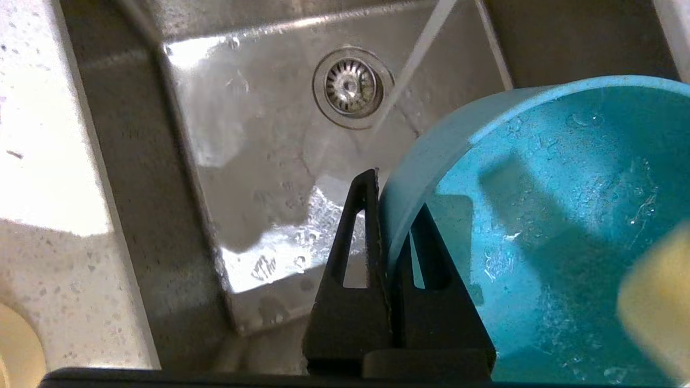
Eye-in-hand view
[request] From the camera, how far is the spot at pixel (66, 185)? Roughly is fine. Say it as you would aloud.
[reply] twenty-one centimetres
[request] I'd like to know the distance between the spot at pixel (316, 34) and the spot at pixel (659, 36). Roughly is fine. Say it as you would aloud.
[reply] thirty-seven centimetres
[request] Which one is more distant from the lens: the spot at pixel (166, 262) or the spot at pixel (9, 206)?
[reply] the spot at pixel (166, 262)
